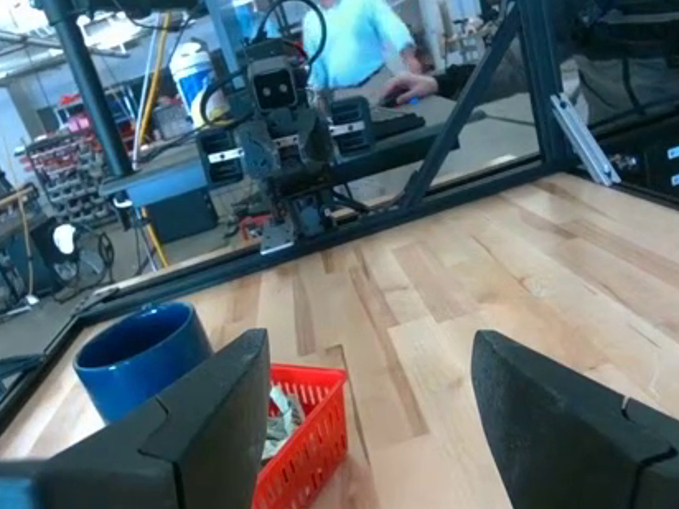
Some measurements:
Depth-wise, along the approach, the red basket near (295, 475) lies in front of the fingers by 16.1 centimetres.
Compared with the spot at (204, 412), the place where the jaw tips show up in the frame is higher.
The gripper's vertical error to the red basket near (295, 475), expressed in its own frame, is 17.6 centimetres down.
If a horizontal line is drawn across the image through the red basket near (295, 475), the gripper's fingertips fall above it.
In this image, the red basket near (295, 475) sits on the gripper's left.
